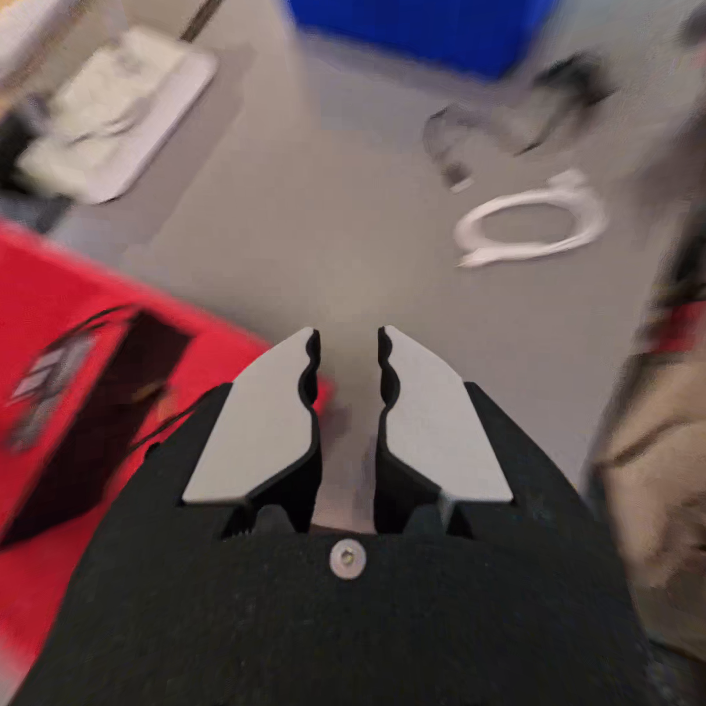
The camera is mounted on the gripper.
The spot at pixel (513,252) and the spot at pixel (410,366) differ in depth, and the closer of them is the spot at pixel (410,366).
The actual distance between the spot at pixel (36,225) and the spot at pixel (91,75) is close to 0.214 m.
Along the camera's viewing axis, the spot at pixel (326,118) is 0.330 m out.
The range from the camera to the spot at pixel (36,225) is 0.353 m.
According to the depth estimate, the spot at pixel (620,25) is 0.308 m from the camera.
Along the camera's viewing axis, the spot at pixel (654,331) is 0.264 m out.
